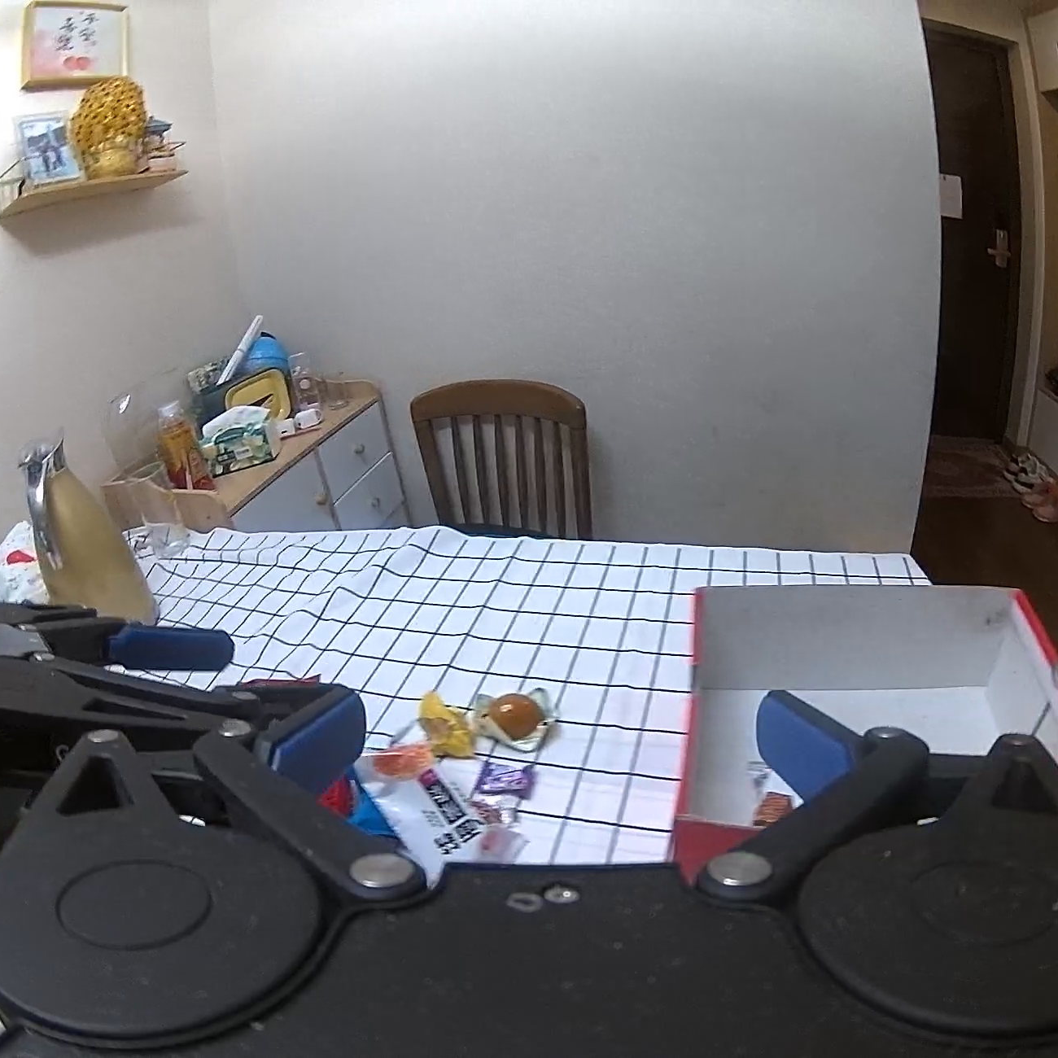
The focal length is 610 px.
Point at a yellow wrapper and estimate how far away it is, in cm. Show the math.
Pixel: (447, 721)
Endpoints: (429, 692), (461, 758)
Apparent span = √((461 - 429)² + (758 - 692)²) = 73 px
Real span ≈ 5.7 cm
Distance from the camera = focal length · real span / apparent span = 610 · 5.7 / 73 = 47.6 cm
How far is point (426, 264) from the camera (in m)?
1.174
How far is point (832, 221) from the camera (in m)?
0.969
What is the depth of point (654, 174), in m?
0.997
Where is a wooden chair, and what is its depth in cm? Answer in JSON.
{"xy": [504, 456], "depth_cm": 134.6}
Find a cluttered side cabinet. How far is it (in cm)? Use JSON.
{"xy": [316, 481], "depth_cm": 111.3}
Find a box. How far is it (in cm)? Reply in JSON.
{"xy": [886, 644], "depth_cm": 43.0}
